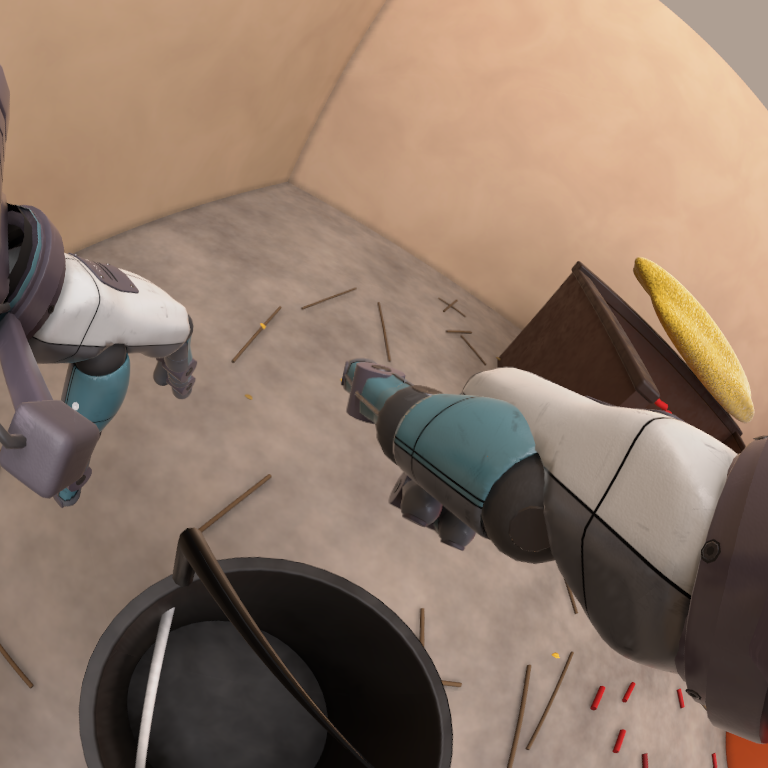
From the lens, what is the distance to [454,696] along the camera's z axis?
0.56m

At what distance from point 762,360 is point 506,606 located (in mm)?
2305

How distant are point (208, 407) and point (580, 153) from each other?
182.0cm

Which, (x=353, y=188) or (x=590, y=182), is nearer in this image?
(x=590, y=182)

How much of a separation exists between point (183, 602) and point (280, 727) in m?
0.30

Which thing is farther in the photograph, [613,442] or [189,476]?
[189,476]

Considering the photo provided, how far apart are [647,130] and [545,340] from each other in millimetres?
1233

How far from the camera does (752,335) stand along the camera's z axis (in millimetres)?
1583

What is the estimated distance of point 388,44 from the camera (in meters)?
1.37

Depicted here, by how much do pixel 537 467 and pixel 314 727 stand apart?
0.62 metres

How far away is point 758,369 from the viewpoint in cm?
166.3

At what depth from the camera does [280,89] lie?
1.20 m

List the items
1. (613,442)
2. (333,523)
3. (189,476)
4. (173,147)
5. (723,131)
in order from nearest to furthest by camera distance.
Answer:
(613,442) < (189,476) < (333,523) < (173,147) < (723,131)

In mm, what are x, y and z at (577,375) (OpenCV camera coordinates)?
(497, -22, 932)

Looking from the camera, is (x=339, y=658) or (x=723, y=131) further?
(x=723, y=131)

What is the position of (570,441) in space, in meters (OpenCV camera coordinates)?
(0.044, 0.013, 0.085)

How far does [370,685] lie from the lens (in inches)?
15.00

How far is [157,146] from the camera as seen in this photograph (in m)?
0.86

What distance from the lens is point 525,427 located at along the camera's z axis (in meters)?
0.10

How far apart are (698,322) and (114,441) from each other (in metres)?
1.79

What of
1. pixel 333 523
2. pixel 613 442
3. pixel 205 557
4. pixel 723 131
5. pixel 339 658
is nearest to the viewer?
pixel 613 442

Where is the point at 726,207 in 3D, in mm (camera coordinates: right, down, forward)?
(1720, -887, 1312)

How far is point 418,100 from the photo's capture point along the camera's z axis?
1.51 metres
